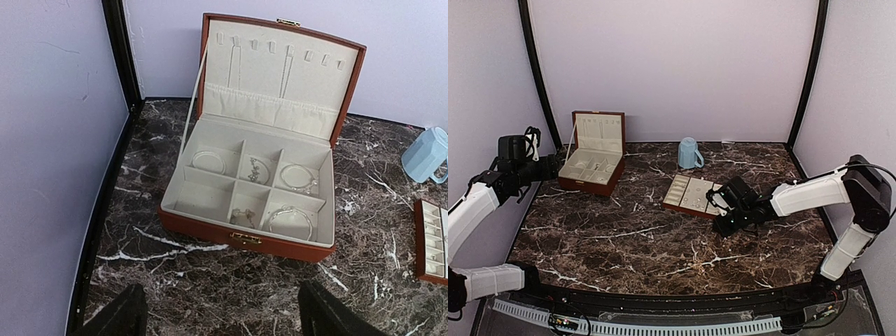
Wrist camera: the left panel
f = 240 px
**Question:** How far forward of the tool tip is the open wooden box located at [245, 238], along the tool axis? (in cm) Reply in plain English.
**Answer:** Along where the gripper points, the separation between its tips and the open wooden box located at [245, 238] is 16.5 cm.

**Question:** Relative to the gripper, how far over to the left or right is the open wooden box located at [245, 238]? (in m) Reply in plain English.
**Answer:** The side offset from the fingertips to the open wooden box located at [245, 238] works out to 0.030 m to the right.

